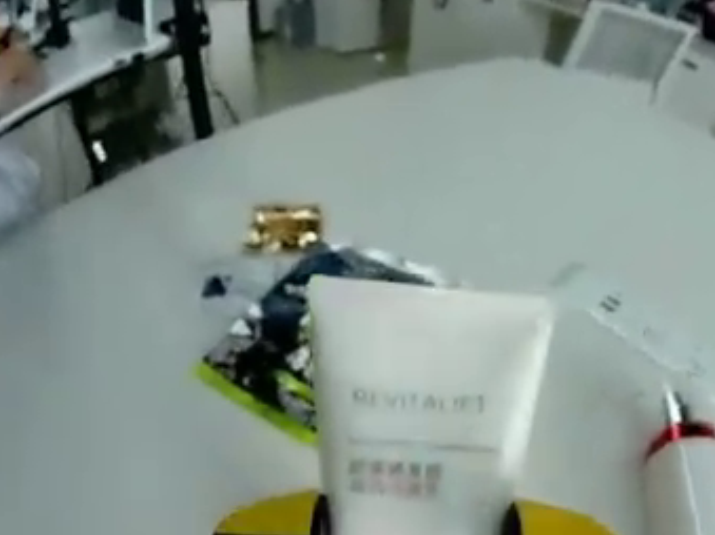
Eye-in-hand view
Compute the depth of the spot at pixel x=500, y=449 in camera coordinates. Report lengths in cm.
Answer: In this image, the depth of the spot at pixel x=500, y=449 is roughly 9.1 centimetres.
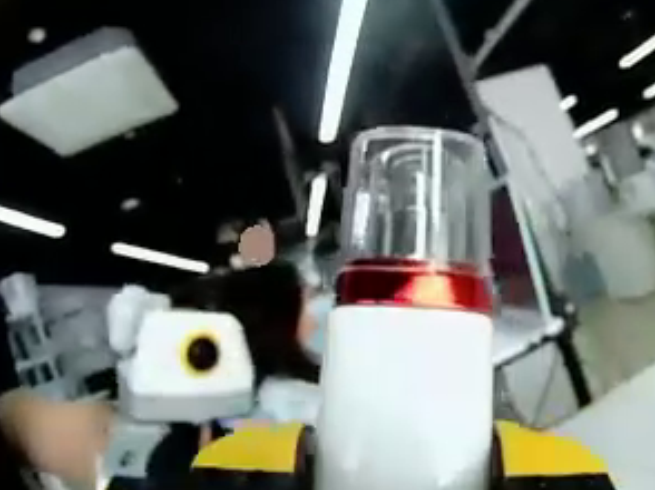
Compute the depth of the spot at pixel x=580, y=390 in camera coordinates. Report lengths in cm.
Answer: In this image, the depth of the spot at pixel x=580, y=390 is roughly 80.3 centimetres.
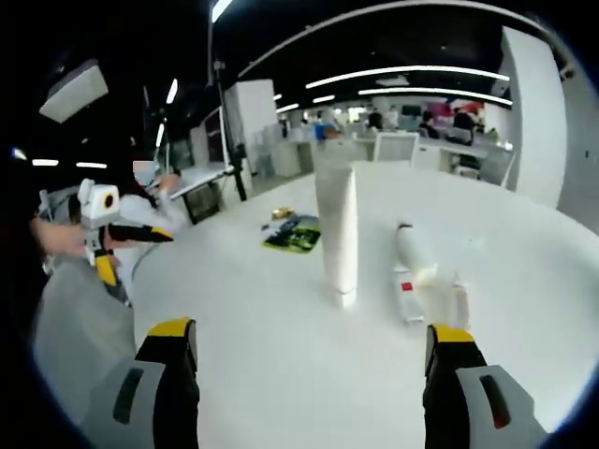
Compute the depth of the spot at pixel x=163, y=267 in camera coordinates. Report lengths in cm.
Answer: In this image, the depth of the spot at pixel x=163, y=267 is roughly 39.7 centimetres.
